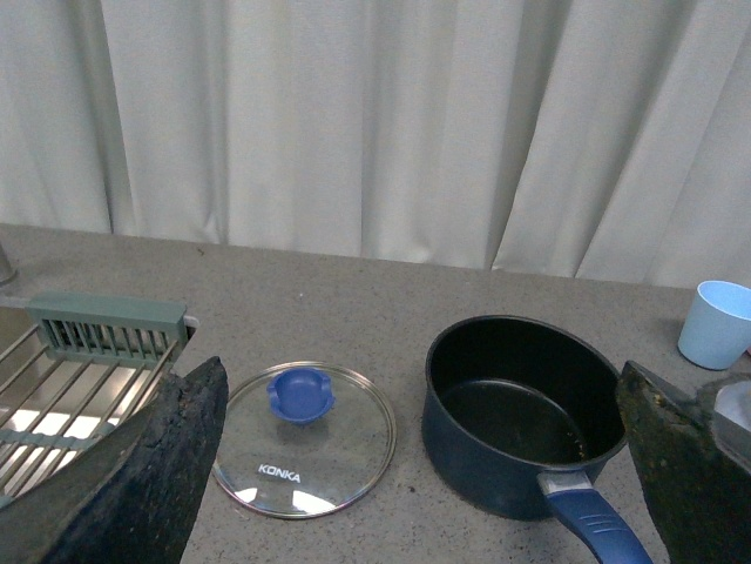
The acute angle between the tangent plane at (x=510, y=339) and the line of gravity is 1 deg.
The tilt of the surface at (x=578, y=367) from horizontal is 88 deg.
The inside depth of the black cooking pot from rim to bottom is 85 millimetres.
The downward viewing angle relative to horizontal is 32 deg.
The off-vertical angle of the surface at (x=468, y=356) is 3 deg.
